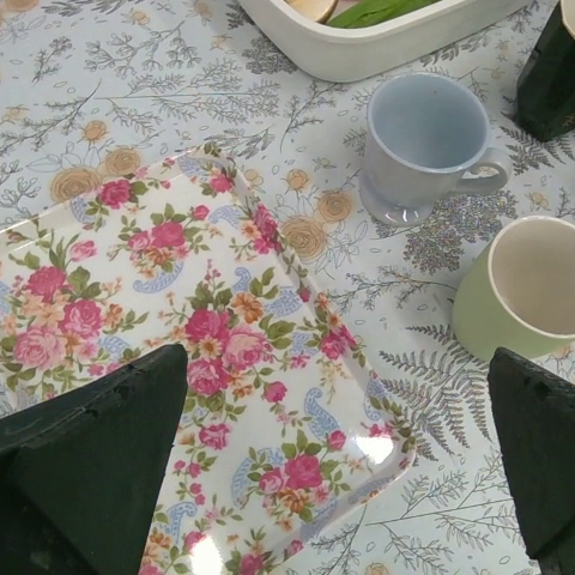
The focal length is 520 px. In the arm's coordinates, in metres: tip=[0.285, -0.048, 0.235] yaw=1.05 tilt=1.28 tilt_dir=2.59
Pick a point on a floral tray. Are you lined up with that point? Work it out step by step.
Floral tray: at (155, 313)
Spot straight below the gripper: (304, 447)
Error right in the picture ≈ -0.111 m
Error up in the picture ≈ 0.091 m
Picture right, in the arm's axes = (cos(yaw), sin(yaw)) = (cos(1.05), sin(1.05)) = (0.498, 0.867)
Picture up, in the arm's axes = (-sin(yaw), cos(yaw)) = (-0.867, 0.498)
Move = error right × picture right + error up × picture up = -0.111 × (0.498, 0.867) + 0.091 × (-0.867, 0.498) = (-0.134, -0.051) m
New position = tip + move = (0.285, -0.048) + (-0.134, -0.051) = (0.151, -0.099) m
Length of the move = √((-0.134)² + (-0.051)²) = 0.143 m
Lined up (within 0.02 m)? 0.143 ≥ 0.02, so no
